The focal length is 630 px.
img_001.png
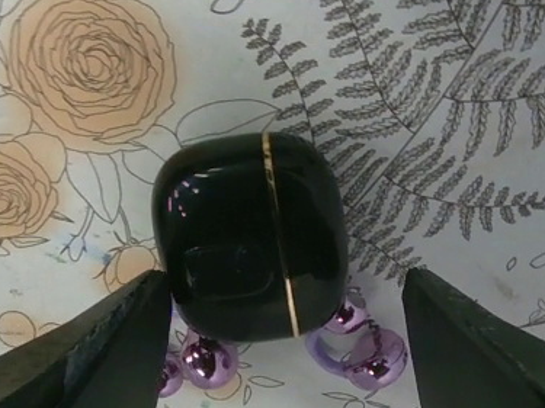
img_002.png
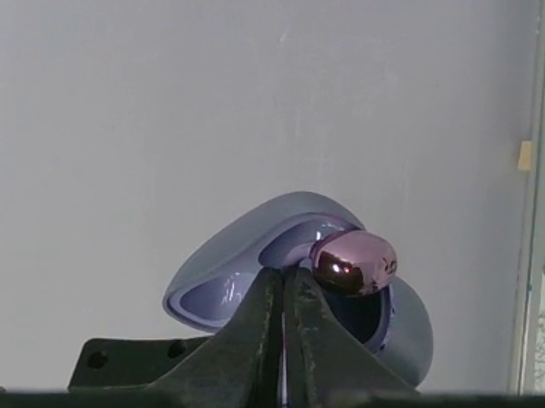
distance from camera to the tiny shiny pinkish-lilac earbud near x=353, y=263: 141 mm
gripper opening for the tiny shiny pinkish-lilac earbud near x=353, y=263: 19 mm
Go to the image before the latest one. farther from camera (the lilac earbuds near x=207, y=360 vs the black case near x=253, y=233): the lilac earbuds
